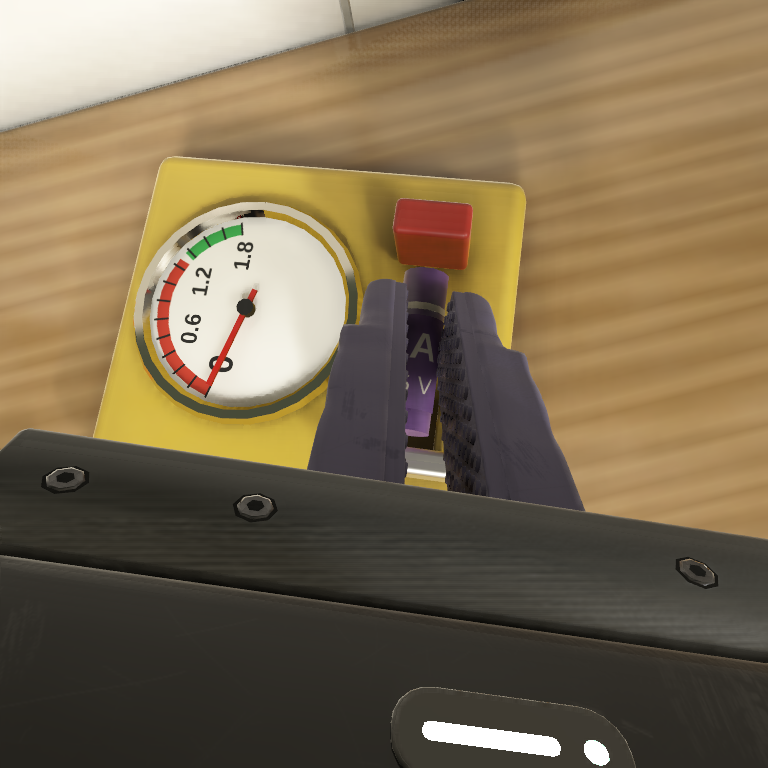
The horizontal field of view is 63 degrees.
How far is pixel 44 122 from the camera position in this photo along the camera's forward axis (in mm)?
276

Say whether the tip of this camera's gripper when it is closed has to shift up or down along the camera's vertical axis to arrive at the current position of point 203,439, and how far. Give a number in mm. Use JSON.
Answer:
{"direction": "down", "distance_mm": 36}

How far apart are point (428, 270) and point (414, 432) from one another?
0.048 meters

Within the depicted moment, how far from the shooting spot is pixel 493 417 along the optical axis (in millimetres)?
117

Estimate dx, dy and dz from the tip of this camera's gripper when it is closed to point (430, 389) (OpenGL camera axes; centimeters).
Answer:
(0.2, -1.9, 0.3)

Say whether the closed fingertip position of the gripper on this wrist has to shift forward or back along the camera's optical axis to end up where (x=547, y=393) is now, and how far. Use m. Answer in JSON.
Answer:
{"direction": "forward", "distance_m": 0.044}

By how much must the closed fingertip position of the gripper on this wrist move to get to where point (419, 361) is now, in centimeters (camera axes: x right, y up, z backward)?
(-0.1, -1.1, 0.4)

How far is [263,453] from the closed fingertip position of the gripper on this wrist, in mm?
69

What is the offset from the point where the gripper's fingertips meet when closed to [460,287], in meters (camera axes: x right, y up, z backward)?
(0.015, 0.015, -0.029)

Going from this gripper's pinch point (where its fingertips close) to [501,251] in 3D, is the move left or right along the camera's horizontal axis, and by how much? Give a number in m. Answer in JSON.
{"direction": "right", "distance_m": 0.029}

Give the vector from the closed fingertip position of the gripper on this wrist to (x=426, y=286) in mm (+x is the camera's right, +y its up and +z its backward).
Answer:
(1, 11, -1)

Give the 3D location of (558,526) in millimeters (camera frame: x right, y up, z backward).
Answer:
(21, -17, -75)

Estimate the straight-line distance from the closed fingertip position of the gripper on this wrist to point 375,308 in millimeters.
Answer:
30

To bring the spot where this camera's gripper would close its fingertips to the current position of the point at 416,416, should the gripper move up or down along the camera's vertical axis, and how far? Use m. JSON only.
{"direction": "down", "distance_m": 0.027}

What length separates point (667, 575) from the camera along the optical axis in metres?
0.070

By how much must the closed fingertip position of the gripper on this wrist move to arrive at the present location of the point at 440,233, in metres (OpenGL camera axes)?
(0.006, 0.028, -0.006)

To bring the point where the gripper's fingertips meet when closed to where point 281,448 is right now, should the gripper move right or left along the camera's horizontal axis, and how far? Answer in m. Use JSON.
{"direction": "left", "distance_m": 0.045}

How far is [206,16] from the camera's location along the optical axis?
249 mm
